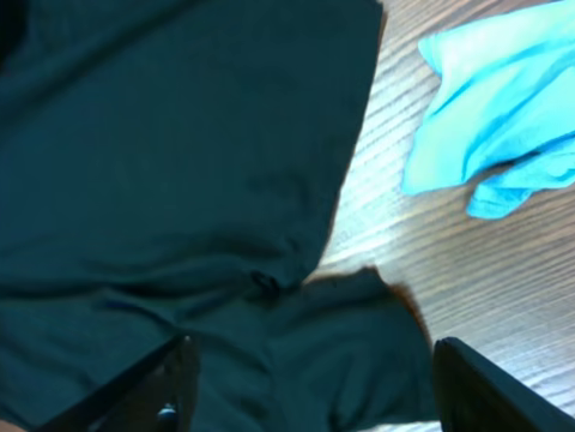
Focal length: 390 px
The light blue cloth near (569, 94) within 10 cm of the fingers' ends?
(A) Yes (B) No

B

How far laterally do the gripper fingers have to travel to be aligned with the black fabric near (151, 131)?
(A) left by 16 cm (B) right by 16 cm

A

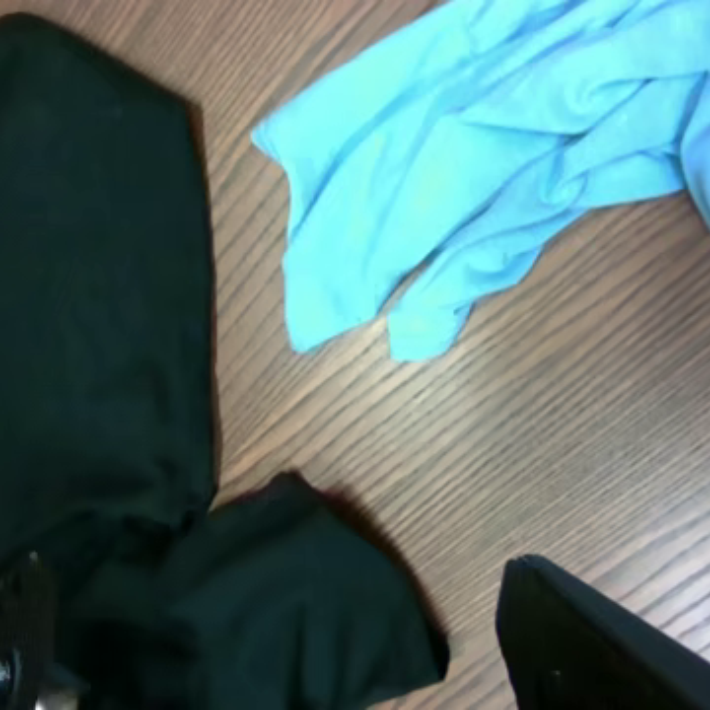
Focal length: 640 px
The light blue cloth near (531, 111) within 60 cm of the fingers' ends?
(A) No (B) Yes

B

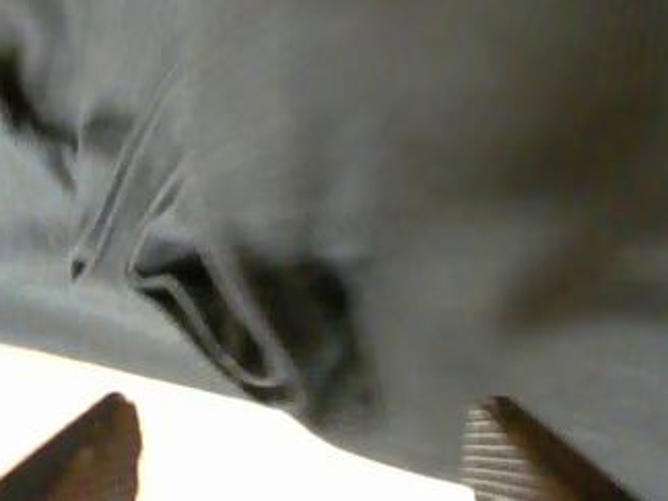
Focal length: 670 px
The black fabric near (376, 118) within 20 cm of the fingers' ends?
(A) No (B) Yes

B

